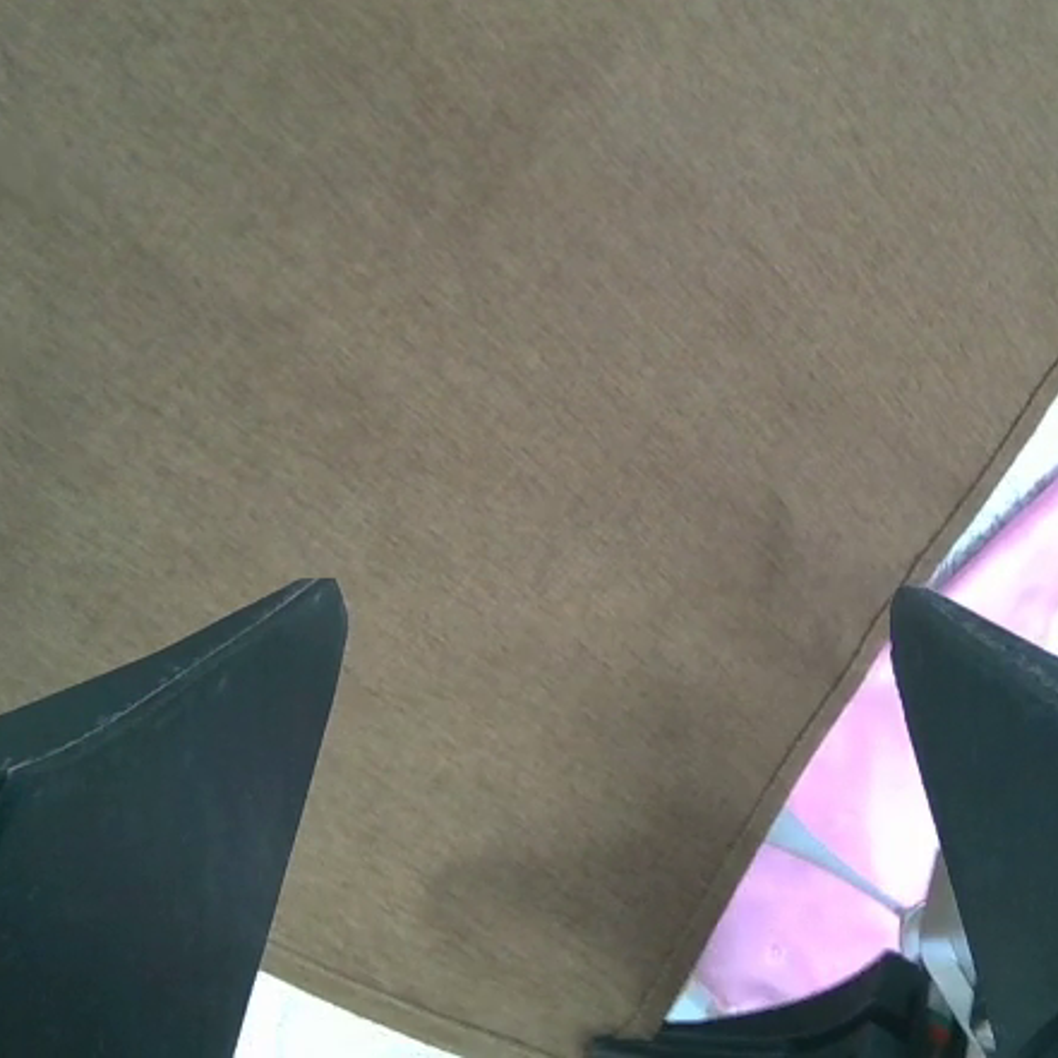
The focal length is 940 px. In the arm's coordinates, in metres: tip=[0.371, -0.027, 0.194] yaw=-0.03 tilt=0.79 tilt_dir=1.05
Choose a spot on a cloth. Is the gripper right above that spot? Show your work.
Cloth: pixel (596, 284)
Where the gripper would land: (387, 449)
Offset right in the image ≈ 0.071 m
Offset up in the image ≈ 0.052 m
Image right, in the arm's axes = (cos(yaw), sin(yaw)) = (cos(-0.03), sin(-0.03)) = (1.000, -0.030)
Image up, in the arm's axes = (-sin(yaw), cos(yaw)) = (0.030, 1.000)
Move = offset right * image right + offset up * image up = 0.071 * (1.000, -0.030) + 0.052 * (0.030, 1.000) = (0.073, 0.050) m
New position = tip + move = (0.371, -0.027) + (0.073, 0.050) = (0.444, 0.023) m
Length of the move = sqrt(0.073^2 + 0.050^2) = 0.088 m
Lined up (within 0.02 m)? 0.088 >= 0.02, so no
